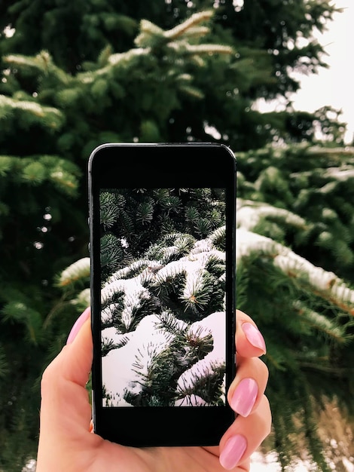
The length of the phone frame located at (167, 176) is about 12.3 cm.
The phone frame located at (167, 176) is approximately 6.0 cm in width.
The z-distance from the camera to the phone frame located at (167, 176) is 26.3 cm.
